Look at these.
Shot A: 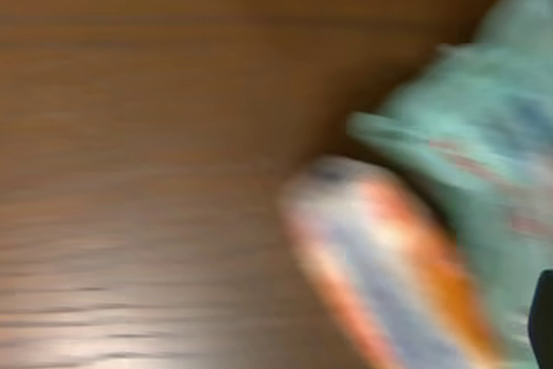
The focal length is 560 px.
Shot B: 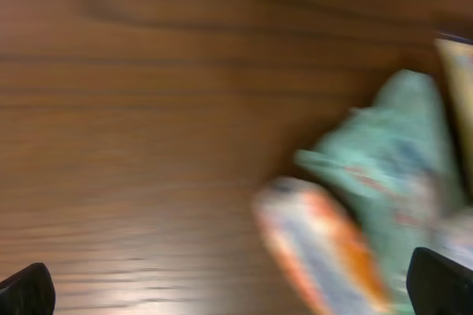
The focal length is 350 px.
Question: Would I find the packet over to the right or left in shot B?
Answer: Right.

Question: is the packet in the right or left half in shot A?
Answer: Right.

